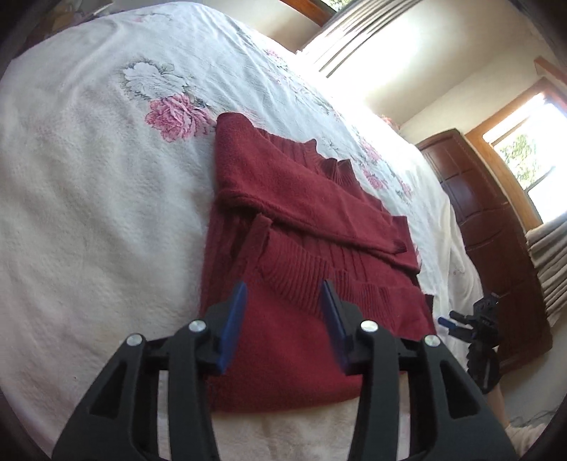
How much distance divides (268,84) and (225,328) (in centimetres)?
66.8

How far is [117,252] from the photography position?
0.418 feet

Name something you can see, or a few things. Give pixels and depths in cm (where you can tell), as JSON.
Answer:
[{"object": "red sweater", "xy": [301, 227], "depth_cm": 25.4}, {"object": "bed", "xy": [88, 198]}]

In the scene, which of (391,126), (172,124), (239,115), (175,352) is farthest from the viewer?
(391,126)

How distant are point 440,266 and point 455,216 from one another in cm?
69.3

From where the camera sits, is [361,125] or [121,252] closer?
[121,252]

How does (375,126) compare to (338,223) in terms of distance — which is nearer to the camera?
(338,223)

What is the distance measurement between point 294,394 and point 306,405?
24 mm

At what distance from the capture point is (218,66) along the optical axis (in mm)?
432

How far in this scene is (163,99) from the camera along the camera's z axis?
236 mm

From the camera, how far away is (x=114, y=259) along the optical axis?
0.12m

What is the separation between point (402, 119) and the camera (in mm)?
1767

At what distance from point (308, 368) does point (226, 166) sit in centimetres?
21.7

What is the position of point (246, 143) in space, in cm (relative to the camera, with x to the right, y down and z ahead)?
(-5.1, -11.8, 26.7)

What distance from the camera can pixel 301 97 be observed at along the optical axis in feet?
2.08

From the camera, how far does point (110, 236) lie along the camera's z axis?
0.13m

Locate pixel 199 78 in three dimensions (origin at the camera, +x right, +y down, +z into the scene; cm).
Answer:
(-17.8, -32.5, 34.6)

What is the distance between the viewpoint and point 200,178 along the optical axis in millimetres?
219
